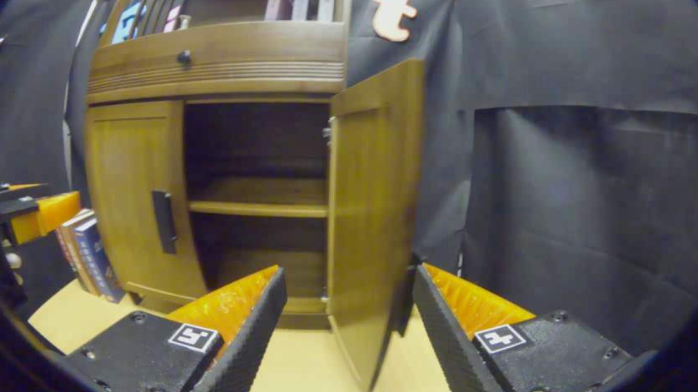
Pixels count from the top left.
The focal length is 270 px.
range to the surface at (458, 274) (millimetres) = 1214
the surface at (206, 305) depth from viewpoint (millimetres) = 99
farther target (the surface at (449, 198), the surface at (253, 20)) = surface at (449, 198)
